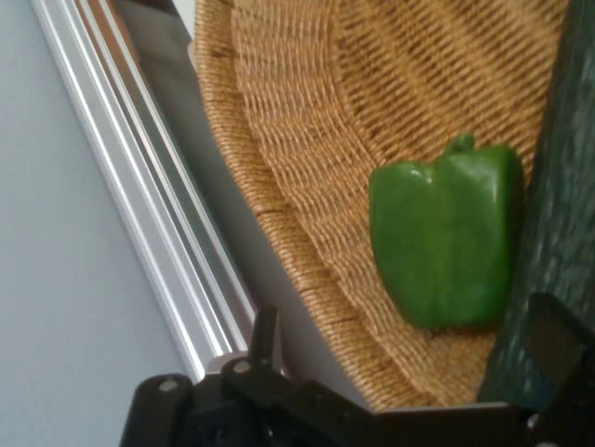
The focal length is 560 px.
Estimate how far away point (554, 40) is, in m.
0.26
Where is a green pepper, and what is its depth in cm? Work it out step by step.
Location: (446, 245)
Opposite edges: (444, 151), (450, 327)
Size in the image = sqrt((450 - 444)^2 + (327 - 151)^2) = 176 px
Actual size ≈ 7.4 cm
Distance from the camera = focal length * actual size / size in the image = 560 * 7.4 / 176 = 23.5 cm
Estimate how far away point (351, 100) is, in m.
0.32
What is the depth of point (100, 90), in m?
0.59
